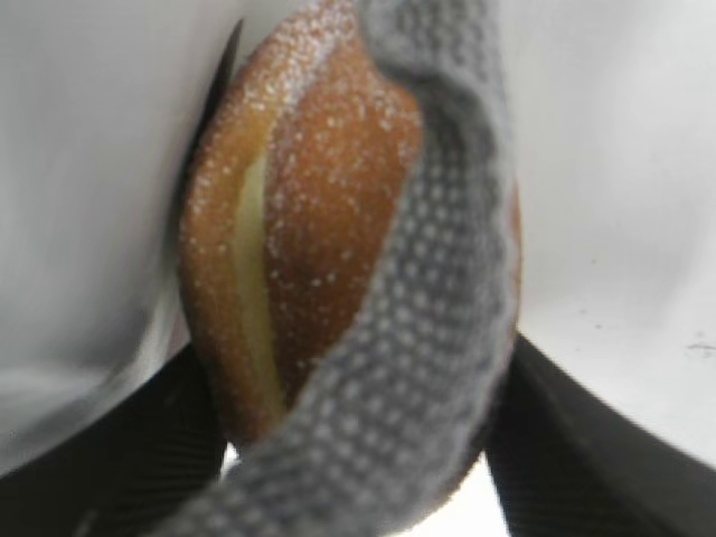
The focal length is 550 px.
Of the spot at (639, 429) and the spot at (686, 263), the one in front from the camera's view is the spot at (639, 429).
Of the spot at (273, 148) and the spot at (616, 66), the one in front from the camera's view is the spot at (273, 148).
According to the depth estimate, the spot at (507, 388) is 9.9cm from the camera.
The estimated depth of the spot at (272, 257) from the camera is 9.3cm.
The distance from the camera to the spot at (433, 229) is 8.4cm.
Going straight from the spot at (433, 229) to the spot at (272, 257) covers 2.8cm.
